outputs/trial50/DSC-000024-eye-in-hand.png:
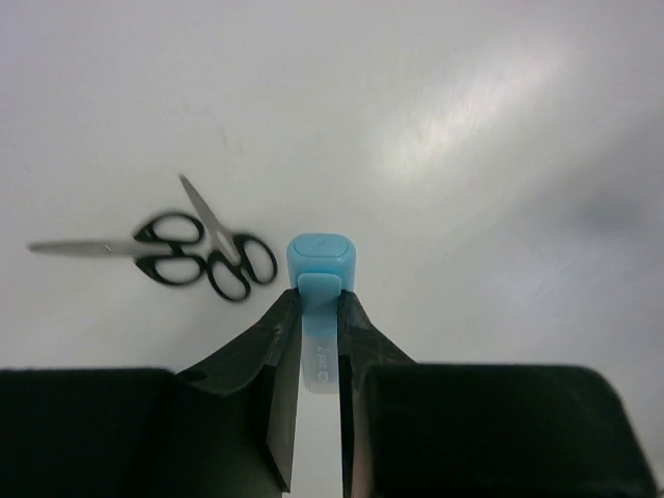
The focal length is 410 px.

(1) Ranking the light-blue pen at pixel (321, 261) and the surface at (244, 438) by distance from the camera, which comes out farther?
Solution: Farther: the light-blue pen at pixel (321, 261)
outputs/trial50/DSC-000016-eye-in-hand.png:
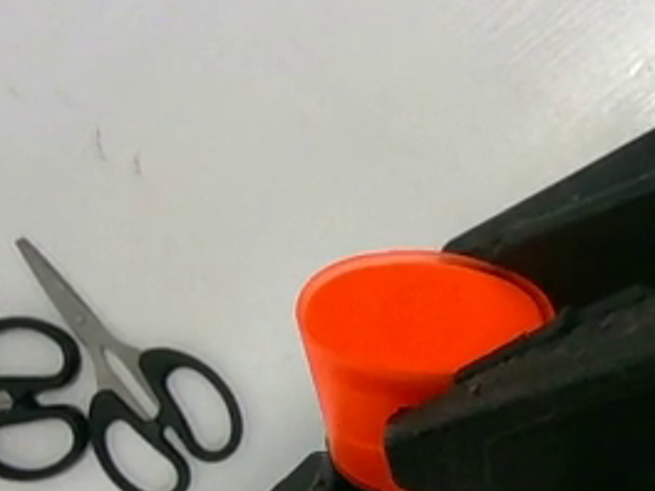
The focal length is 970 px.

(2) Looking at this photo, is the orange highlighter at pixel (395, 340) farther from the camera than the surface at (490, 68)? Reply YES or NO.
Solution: NO
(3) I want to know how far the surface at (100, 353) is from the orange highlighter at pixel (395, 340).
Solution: Close to 31.1 centimeters.
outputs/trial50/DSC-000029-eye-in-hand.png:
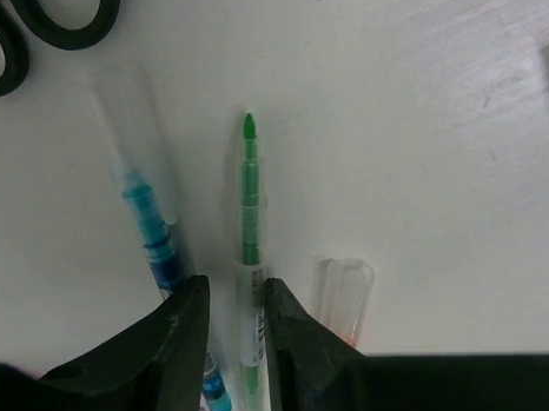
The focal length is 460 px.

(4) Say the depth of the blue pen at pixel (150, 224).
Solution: Close to 13.2 centimeters.
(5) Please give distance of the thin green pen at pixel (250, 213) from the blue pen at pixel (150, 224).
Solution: Around 2.9 centimeters, point to point.
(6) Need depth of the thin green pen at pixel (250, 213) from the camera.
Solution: I'd estimate 13.3 centimeters.
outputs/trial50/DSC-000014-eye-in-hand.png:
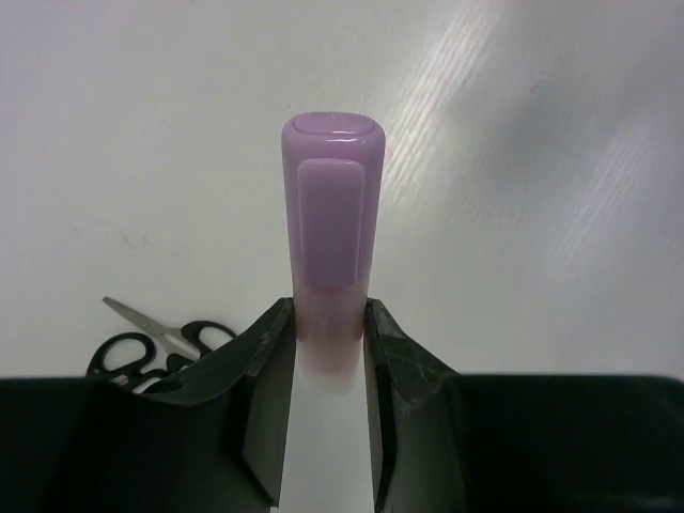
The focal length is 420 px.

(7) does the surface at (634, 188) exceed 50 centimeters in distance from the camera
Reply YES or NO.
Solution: NO
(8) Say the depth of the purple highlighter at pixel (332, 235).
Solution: The camera is 9.9 centimeters from the purple highlighter at pixel (332, 235).
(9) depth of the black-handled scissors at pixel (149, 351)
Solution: 30.9 centimeters.
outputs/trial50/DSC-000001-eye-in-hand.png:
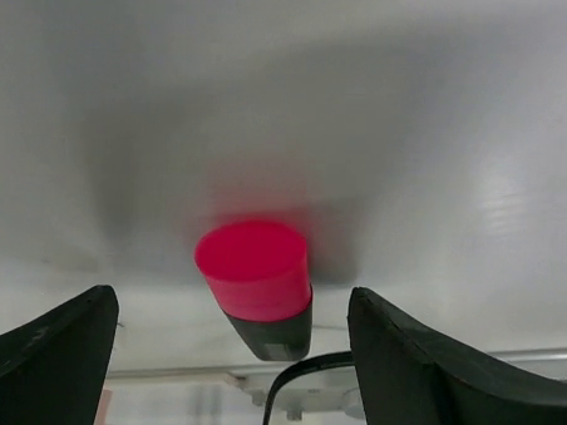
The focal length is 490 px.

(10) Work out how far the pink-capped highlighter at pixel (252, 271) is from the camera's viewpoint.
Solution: Looks like 11.3 centimeters.
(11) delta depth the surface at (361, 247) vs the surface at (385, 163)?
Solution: My estimate is 3.2 centimeters.
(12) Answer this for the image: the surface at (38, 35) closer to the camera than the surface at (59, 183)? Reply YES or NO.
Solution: YES
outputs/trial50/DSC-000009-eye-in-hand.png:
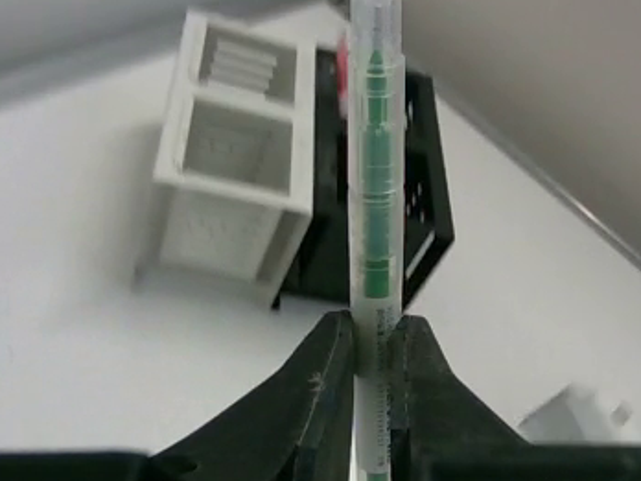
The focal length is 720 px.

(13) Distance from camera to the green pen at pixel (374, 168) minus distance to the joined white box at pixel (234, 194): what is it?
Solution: Just about -36.3 centimeters.
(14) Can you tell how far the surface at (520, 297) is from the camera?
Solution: Somewhere near 68.3 centimeters.
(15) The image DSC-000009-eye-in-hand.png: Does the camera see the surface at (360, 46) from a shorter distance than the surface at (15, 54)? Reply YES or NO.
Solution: YES
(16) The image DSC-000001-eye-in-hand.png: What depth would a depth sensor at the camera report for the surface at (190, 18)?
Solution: It's about 7.2 centimeters away.
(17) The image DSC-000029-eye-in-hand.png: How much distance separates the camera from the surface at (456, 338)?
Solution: 16.5 centimeters or so.
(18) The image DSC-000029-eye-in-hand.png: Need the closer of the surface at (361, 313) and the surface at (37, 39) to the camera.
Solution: The surface at (37, 39), I think.
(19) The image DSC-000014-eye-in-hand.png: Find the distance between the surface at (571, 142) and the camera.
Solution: The surface at (571, 142) sits about 28.9 centimeters away.
